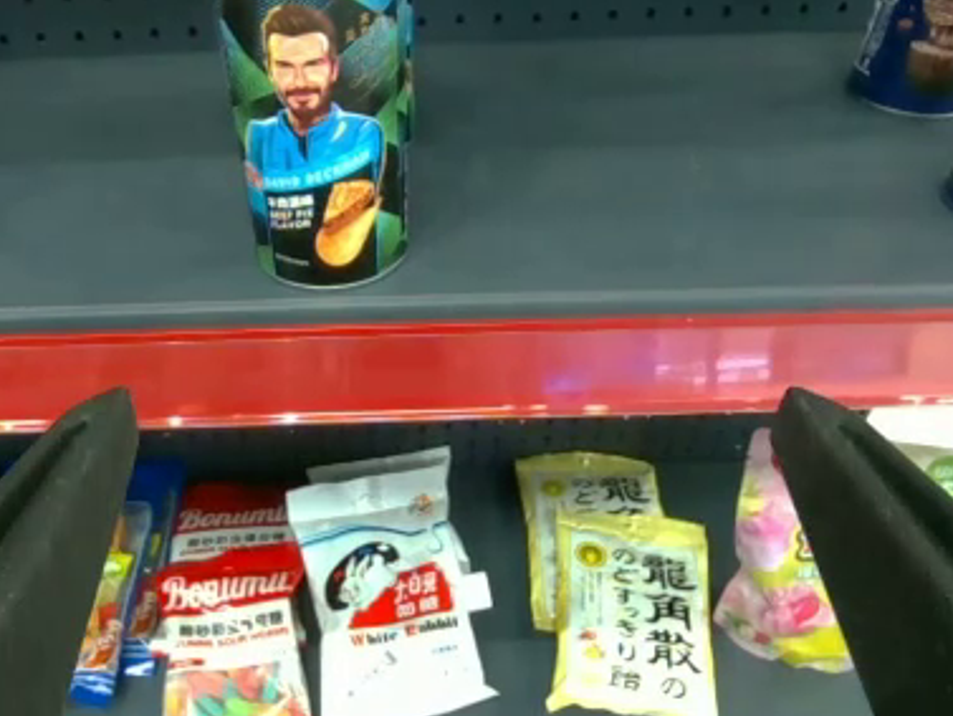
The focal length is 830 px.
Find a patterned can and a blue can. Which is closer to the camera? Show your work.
Patterned can: at (314, 41), depth ≈ 27.3 cm
Blue can: at (931, 44), depth ≈ 43.1 cm
Compare the depths: 27.3 < 43.1
Closer: patterned can
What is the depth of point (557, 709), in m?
0.657
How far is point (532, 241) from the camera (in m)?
0.368
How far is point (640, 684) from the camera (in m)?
0.653
